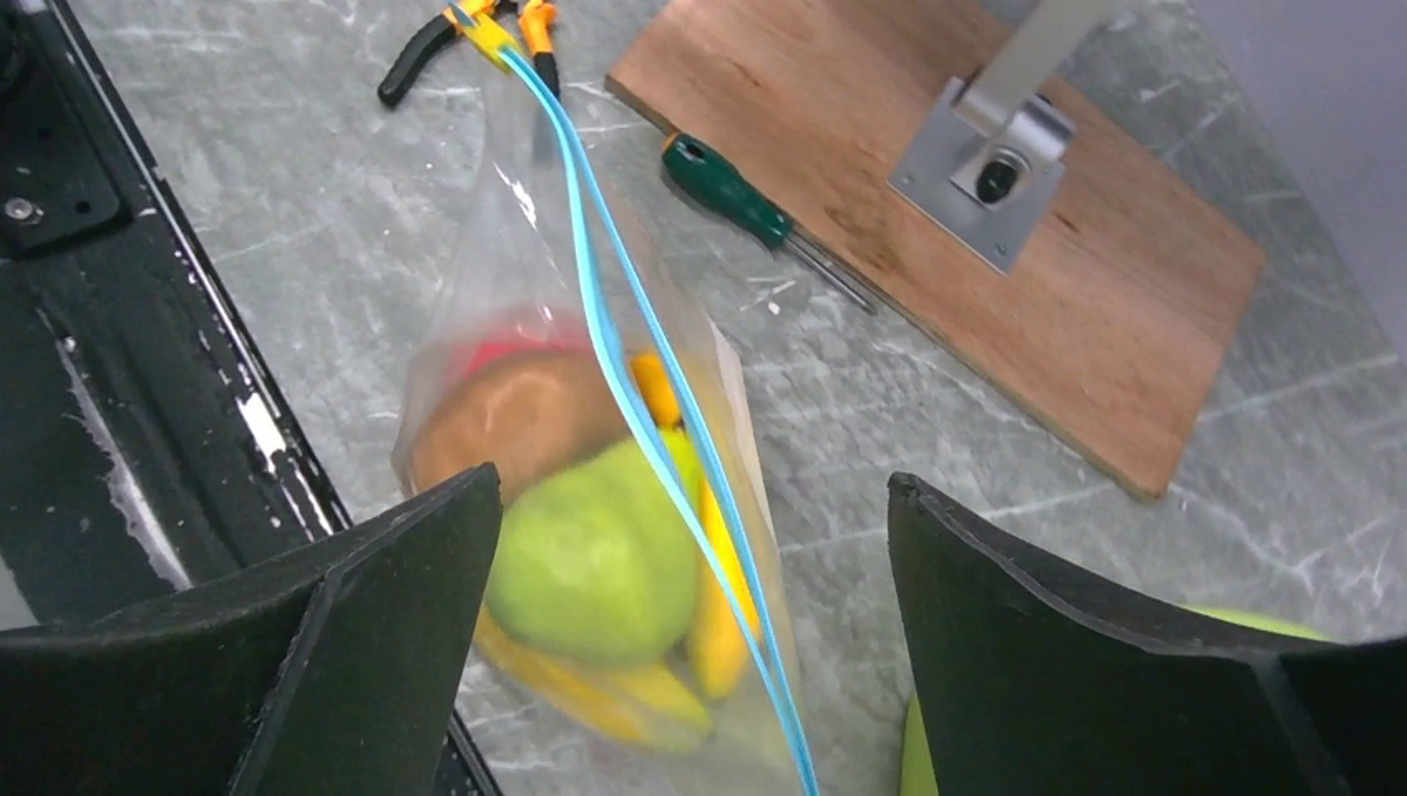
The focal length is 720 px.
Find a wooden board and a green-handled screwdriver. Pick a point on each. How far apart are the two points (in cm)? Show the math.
Wooden board: at (798, 82), depth: about 44.6 cm
Green-handled screwdriver: at (701, 169), depth: about 40.9 cm
Difference across the image: about 9.0 cm
Depth difference = 44.6 - 40.9 = 3.7 cm
Distance = sqrt(difference across the image^2 + depth difference^2) = sqrt(9.0^2 + 3.7^2) = 9.7 cm
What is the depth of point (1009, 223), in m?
0.466
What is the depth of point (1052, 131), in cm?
40.1
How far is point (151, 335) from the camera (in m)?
0.341
